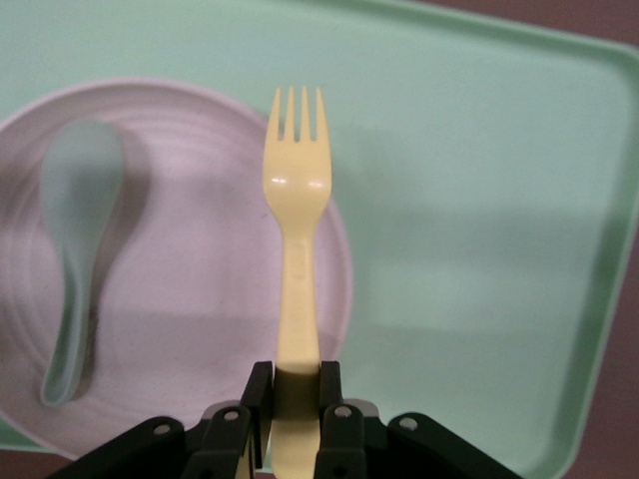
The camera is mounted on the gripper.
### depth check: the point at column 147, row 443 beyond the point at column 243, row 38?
nope

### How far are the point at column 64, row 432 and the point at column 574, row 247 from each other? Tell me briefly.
About 30.0 cm, straight-line.

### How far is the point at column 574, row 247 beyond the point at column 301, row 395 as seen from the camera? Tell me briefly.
8.1 cm, approximately.

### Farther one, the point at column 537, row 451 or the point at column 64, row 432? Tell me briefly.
That's the point at column 537, row 451.

